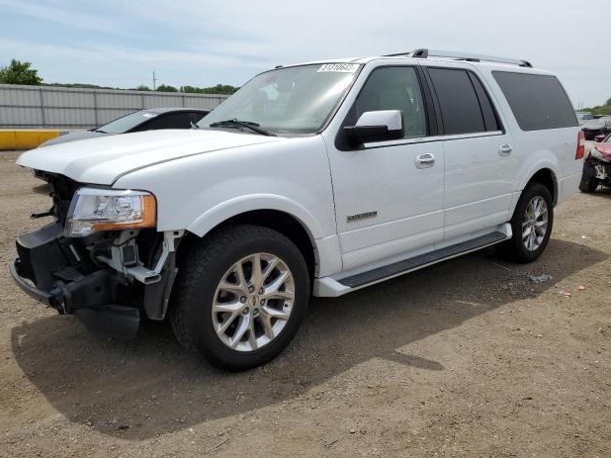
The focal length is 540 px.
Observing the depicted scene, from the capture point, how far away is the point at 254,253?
321 cm

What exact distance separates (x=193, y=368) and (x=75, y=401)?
0.70 metres

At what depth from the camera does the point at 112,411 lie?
295 centimetres

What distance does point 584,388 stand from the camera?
10.7 ft

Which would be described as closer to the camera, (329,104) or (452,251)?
(329,104)

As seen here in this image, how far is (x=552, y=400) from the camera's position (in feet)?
10.2

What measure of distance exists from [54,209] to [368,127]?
2.19 meters

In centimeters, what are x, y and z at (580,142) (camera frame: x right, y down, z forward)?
(315, -98, 613)

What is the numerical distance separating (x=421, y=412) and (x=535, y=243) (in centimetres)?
344

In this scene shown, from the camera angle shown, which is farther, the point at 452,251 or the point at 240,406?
the point at 452,251

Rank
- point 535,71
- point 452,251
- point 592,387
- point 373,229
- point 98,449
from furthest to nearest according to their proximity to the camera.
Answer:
point 535,71 > point 452,251 > point 373,229 > point 592,387 > point 98,449

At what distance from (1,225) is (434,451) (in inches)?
236

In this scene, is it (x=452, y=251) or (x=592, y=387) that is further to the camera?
(x=452, y=251)

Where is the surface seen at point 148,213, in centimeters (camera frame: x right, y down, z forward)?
(-83, -8, 283)

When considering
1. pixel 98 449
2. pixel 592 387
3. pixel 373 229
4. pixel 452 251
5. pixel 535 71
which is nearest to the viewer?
pixel 98 449

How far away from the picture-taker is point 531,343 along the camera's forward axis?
12.6ft

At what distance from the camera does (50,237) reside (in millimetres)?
3216

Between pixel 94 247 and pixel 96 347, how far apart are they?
95 centimetres

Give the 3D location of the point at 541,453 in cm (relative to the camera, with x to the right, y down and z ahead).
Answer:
(116, 111, 264)

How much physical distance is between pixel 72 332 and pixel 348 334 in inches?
78.3

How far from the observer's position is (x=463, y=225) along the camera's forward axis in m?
4.69

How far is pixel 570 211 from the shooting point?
29.4 feet

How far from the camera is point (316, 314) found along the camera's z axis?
4.29 m
